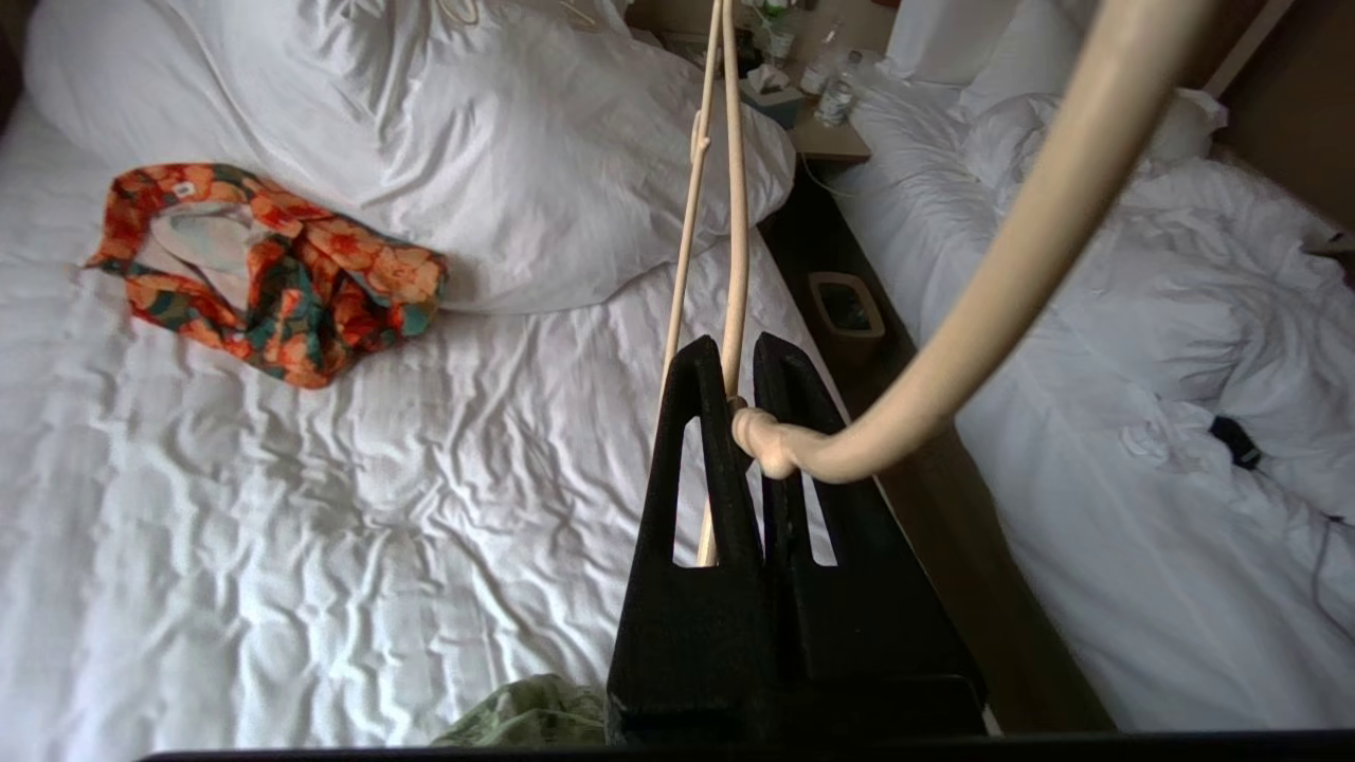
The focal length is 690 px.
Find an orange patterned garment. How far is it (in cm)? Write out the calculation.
Location: (275, 282)
Edges: (107, 206), (407, 338)
Size in the image = √((407 - 107)² + (338 - 206)²) = 328 px
Actual size ≈ 43.7 cm
Distance = focal length × actual size / size in the image = 690 × 43.7 / 328 = 91.9 cm
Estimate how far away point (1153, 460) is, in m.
1.172
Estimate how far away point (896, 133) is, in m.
1.763
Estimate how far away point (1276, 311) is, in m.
1.215
